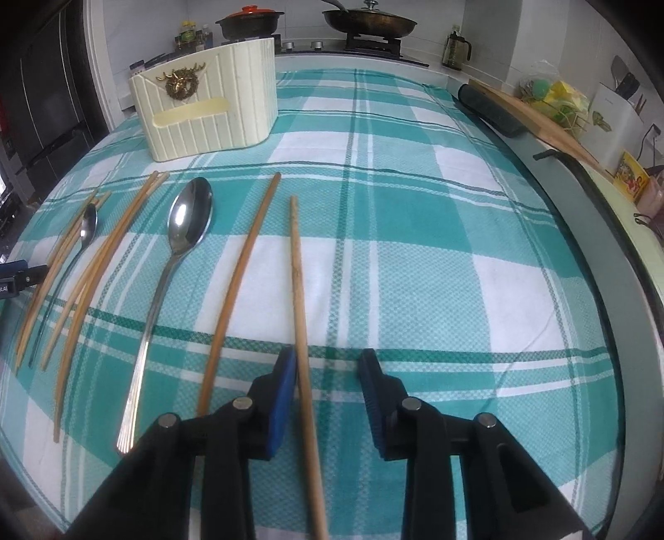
Which has the larger depth value, the green-and-white checked cloth @ (x=415, y=249) or the cream holder @ (x=208, y=112)?
[1] the green-and-white checked cloth
[2] the cream holder
[2] the cream holder
Which has the larger depth value, the large spoon @ (x=182, y=237) or the spot at (x=455, y=173)?
[1] the spot at (x=455, y=173)
[2] the large spoon @ (x=182, y=237)
[1] the spot at (x=455, y=173)
Which has the larger depth value, the spot at (x=131, y=234) or the spot at (x=328, y=425)?
[1] the spot at (x=328, y=425)
[2] the spot at (x=131, y=234)
[2] the spot at (x=131, y=234)
What's the z-distance of the spot at (x=504, y=277) from the camera?
[1] 0.271 meters
[2] 0.818 meters
[3] 0.471 meters
[4] 0.156 meters
[4] 0.156 meters
the depth at the spot at (x=409, y=217)?
[1] 0.307 meters
[2] 0.183 meters
[2] 0.183 meters
How far into the scene is the spot at (x=245, y=238), counting from the camera?
[1] 0.169 meters
[2] 0.785 meters
[3] 1.694 meters
[4] 0.364 meters
[1] 0.169 meters
What's the depth of the spot at (x=116, y=275) in this frame?
[1] 0.410 meters
[2] 0.247 meters
[3] 0.148 meters
[3] 0.148 meters
